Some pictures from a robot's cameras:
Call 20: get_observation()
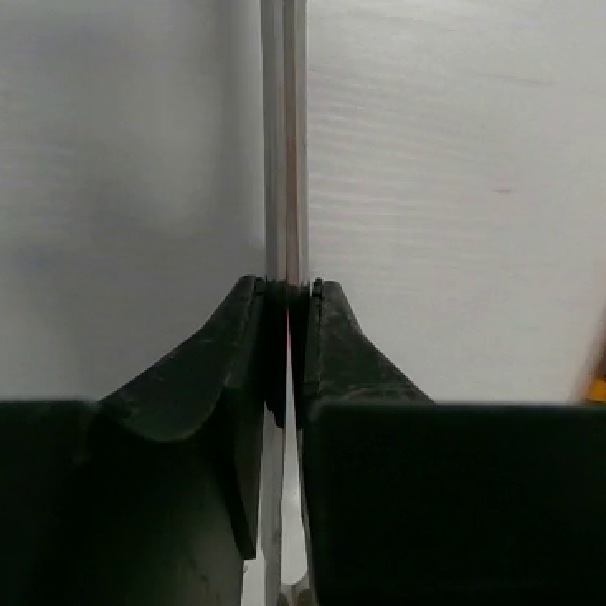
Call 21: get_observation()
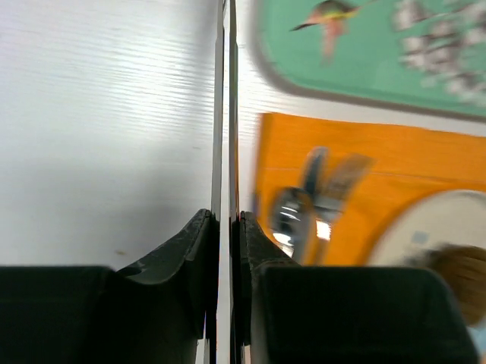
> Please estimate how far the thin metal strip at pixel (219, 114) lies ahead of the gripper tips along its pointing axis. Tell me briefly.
The thin metal strip at pixel (219, 114) is 10.4 cm ahead.
